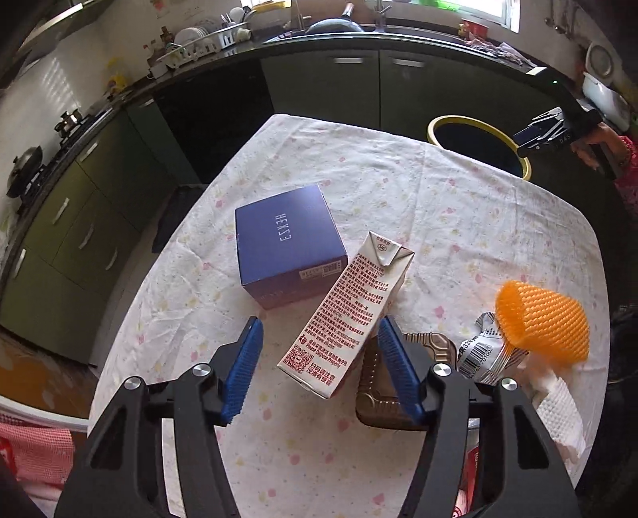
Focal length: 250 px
Of the brown plastic tray and the white flowered cloth, the more distant from the viewpoint is the white flowered cloth.
The purple box is approximately 7.7 cm in width.
In camera coordinates, the purple box has a depth of 17.4 cm.
